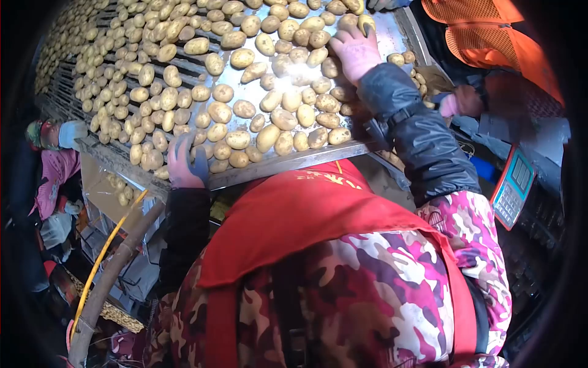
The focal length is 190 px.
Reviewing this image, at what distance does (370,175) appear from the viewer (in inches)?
46.98

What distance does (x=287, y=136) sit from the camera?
0.40m

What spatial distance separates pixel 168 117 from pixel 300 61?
12.52 inches

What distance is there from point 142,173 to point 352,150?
524 mm

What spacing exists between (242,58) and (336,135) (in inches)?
10.15

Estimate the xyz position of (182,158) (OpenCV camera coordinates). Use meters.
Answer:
(-0.201, -0.053, 0.313)

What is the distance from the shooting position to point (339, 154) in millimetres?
393

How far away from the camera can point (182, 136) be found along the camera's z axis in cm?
32.4

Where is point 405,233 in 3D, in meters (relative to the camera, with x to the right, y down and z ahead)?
(0.102, 0.041, 0.139)

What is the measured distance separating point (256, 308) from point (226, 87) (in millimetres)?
383

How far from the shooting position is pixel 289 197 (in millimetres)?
208

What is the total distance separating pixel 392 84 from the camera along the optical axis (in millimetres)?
230

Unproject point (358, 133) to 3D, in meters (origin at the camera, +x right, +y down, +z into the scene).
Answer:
(0.153, -0.118, 0.385)

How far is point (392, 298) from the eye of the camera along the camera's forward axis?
8.7cm

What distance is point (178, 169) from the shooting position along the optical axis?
1.024 ft

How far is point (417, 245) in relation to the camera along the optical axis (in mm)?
124
